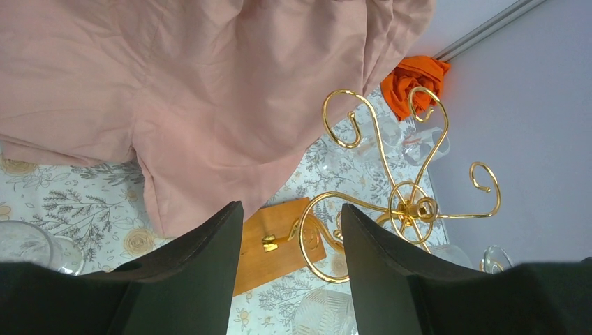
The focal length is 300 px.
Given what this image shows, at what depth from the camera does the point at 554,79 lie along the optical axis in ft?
2.153

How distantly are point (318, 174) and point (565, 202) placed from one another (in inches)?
21.47

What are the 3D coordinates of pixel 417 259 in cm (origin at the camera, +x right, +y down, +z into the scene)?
(3.1, 2.4, 7.9)

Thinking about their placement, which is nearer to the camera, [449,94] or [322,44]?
[322,44]

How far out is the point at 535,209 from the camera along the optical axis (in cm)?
69.5

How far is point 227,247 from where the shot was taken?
11.5 cm

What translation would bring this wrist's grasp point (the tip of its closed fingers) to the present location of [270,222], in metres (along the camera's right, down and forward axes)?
(-0.045, 0.071, 0.374)

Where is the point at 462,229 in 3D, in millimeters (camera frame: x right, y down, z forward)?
(464, 165, 838)

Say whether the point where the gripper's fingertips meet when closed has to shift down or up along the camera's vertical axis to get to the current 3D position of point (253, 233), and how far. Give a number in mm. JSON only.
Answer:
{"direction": "down", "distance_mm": 87}

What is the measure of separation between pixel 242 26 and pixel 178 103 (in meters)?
0.161

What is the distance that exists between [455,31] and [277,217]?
0.665 meters

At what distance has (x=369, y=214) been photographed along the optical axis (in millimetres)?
680

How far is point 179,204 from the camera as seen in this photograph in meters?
0.399

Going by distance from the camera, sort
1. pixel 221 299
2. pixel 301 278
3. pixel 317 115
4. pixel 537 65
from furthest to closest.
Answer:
pixel 537 65 > pixel 301 278 > pixel 317 115 > pixel 221 299

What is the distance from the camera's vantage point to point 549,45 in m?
0.661

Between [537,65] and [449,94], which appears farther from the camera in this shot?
[449,94]

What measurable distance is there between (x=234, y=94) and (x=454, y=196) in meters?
0.737

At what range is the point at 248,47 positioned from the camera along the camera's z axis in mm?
294

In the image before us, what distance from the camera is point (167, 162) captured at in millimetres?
398

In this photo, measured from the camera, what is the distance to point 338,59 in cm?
29.5

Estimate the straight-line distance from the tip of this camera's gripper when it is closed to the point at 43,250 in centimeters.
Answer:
19.8

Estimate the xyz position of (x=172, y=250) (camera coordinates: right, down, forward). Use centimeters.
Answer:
(-3.7, 2.3, 8.7)

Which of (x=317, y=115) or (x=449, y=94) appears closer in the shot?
(x=317, y=115)

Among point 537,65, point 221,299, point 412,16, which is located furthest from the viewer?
point 537,65

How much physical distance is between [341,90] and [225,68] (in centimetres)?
13.1

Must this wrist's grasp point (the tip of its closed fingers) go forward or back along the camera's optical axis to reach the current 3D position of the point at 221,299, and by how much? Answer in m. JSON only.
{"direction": "back", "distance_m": 0.043}

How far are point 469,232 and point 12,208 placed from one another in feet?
3.133
